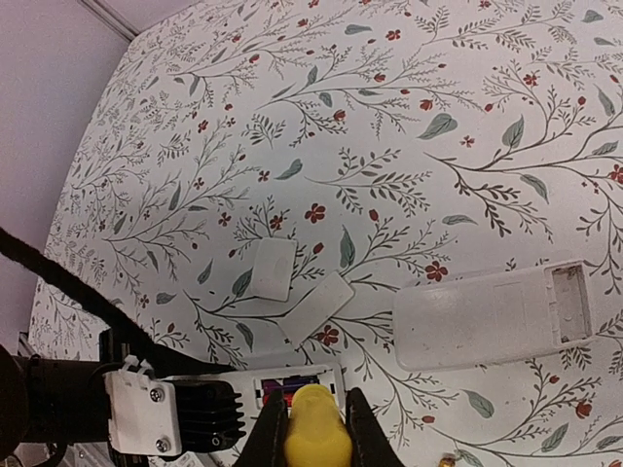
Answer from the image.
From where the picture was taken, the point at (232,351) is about 26 cm away.
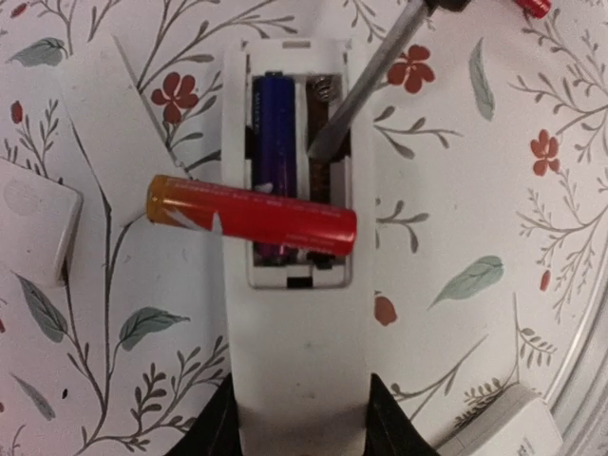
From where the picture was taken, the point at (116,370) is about 9 cm away.
